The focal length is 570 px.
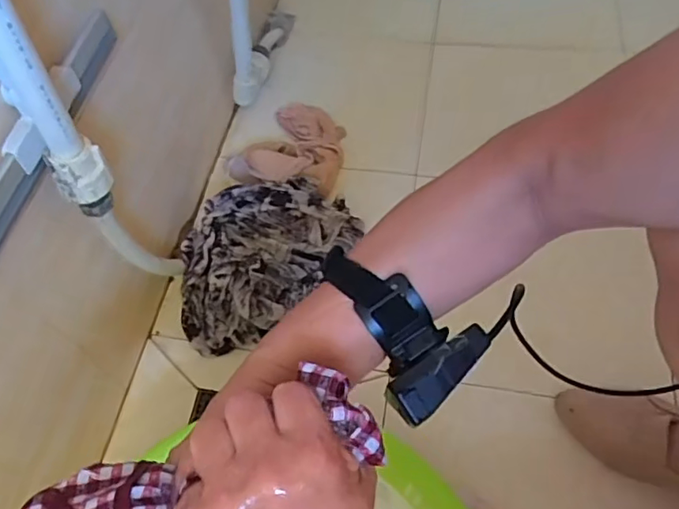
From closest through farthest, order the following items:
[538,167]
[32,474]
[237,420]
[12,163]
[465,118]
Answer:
[237,420] → [538,167] → [12,163] → [32,474] → [465,118]

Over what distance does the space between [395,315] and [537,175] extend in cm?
11.0

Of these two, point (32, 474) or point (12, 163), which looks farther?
point (32, 474)

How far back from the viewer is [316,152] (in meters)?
0.82

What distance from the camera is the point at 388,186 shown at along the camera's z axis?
81.9 cm

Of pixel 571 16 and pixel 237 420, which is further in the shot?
pixel 571 16

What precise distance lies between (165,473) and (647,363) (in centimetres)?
59.8

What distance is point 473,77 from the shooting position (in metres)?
1.05

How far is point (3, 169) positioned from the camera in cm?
41.4

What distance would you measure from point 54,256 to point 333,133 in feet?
1.52

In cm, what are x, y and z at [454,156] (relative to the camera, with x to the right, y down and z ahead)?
(23.4, -20.0, 119.7)

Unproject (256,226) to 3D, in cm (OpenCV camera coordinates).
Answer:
(-10.5, -3.5, 72.1)

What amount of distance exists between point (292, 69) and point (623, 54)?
1.942 feet

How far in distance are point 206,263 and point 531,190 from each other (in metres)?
0.46

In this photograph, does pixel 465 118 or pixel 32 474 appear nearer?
pixel 32 474

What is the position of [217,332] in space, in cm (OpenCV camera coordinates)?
(-14.2, 9.1, 66.1)

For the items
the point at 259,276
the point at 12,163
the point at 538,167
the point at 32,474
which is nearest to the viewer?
the point at 538,167

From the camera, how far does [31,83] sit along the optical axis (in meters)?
0.39

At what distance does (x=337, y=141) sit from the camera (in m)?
0.85

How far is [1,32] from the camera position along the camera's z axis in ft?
1.16

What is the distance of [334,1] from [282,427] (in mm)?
1076

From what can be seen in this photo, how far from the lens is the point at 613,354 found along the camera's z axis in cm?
70.0

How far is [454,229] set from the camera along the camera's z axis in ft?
1.09
